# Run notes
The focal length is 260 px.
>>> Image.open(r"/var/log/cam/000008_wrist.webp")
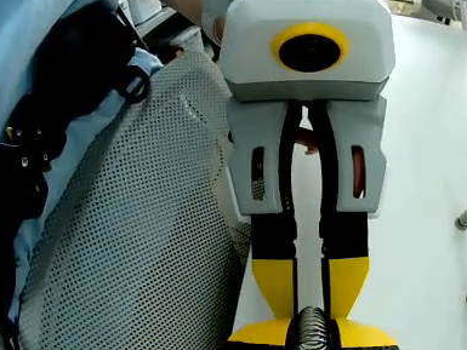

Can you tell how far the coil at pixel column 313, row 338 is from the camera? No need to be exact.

Approximately 0.09 metres.

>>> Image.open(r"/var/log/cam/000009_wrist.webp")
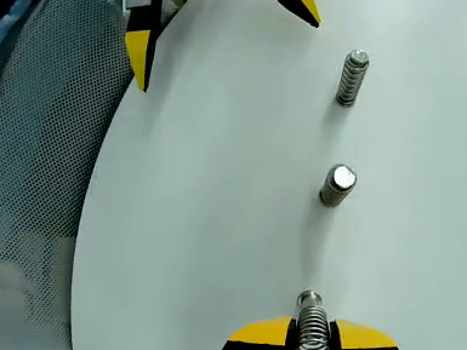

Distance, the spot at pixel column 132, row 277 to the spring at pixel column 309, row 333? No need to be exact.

Approximately 0.16 metres.

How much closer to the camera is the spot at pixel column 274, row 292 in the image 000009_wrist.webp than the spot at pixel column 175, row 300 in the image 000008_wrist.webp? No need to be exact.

0.05 metres.

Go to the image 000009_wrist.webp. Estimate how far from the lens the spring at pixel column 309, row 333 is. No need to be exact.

Approximately 0.09 metres.

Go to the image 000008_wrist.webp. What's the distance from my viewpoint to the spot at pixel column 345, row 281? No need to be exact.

Approximately 0.11 metres.

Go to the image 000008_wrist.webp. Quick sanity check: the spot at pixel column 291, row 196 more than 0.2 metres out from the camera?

No.

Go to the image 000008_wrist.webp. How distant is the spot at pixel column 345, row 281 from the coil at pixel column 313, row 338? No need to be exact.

Approximately 0.03 metres.

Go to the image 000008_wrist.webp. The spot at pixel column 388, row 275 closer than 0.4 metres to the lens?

Yes.

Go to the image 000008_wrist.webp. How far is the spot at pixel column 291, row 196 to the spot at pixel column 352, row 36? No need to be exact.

Approximately 0.08 metres.

